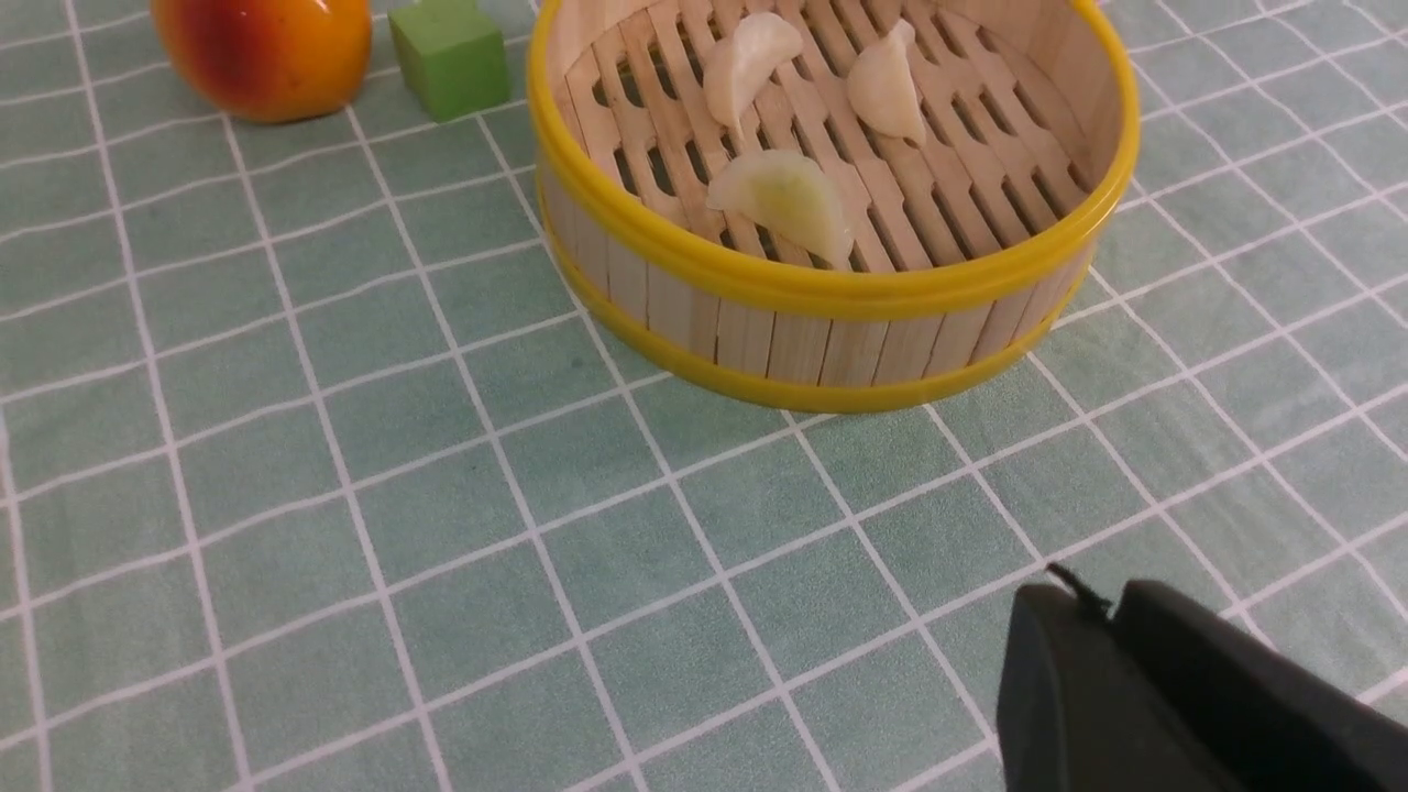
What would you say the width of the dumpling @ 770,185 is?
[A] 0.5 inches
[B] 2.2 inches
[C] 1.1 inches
C
